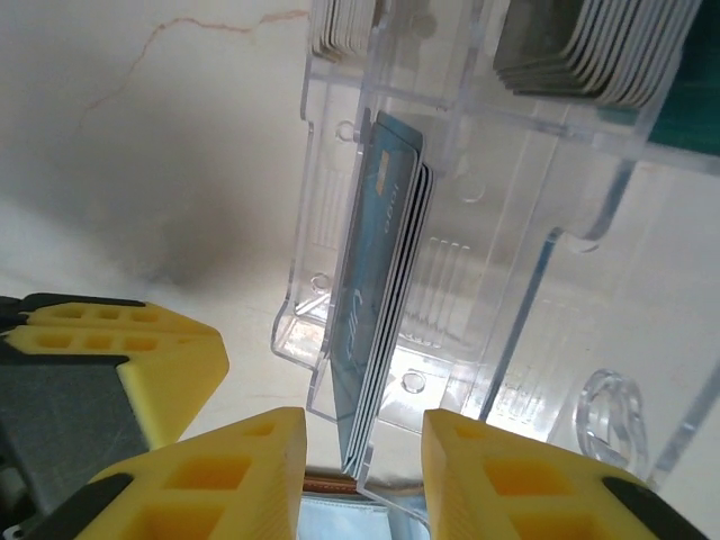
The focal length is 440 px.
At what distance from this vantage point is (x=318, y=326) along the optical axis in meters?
0.194

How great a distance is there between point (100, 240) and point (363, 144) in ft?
0.468

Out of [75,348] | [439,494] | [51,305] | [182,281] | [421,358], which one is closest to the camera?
[439,494]

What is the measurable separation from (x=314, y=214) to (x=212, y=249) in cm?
5.3

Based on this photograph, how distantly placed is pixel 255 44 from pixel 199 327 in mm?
105

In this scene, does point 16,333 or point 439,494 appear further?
point 16,333

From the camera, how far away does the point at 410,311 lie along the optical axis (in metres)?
0.178

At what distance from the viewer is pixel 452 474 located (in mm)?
66

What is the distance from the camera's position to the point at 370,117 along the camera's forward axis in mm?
157

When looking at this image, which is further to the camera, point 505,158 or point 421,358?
point 421,358

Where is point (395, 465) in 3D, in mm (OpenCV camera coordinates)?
(18, 92, 208)

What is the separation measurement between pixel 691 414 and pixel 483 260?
93mm

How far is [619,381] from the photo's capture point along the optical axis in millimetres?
162

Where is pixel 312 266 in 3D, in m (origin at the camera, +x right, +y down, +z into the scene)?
(-0.019, -0.002, 0.185)

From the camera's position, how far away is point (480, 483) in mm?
62

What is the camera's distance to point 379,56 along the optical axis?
14.9 cm

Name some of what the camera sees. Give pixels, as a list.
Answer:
- credit cards [376,304]

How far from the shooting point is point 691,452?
0.535ft
